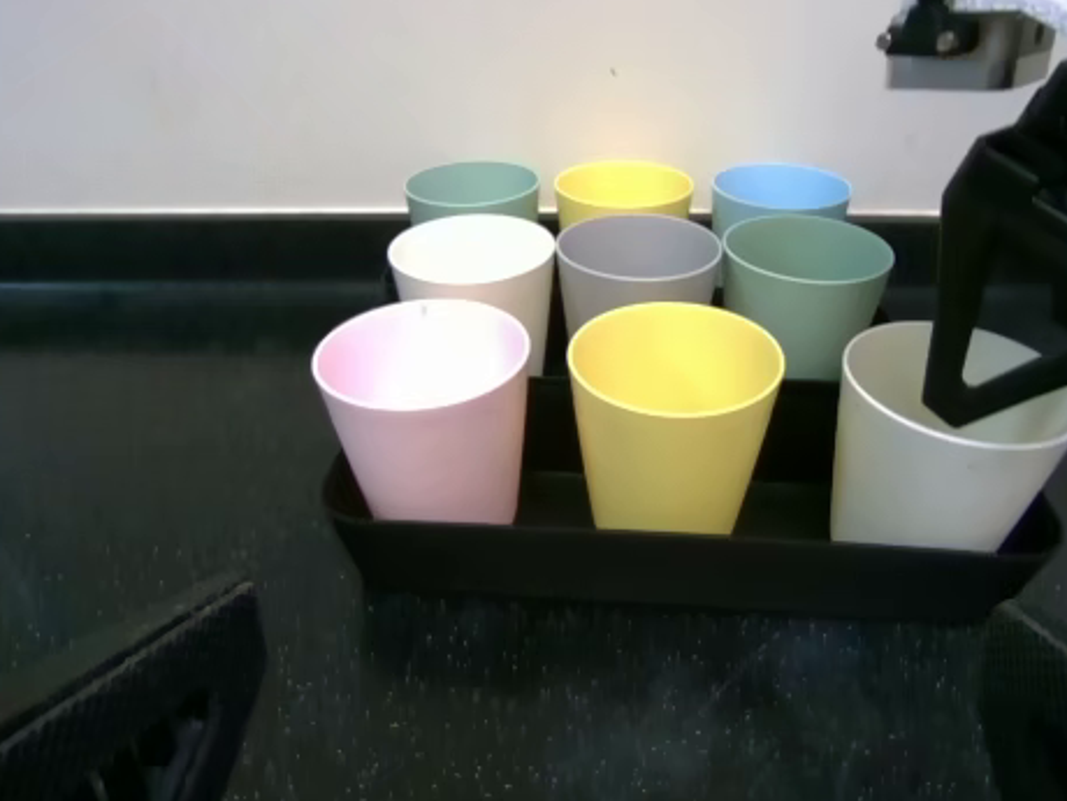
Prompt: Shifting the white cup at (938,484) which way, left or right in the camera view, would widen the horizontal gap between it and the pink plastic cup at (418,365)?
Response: Right.

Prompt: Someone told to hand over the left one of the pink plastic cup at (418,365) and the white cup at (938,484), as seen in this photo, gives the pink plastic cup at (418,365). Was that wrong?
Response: No.

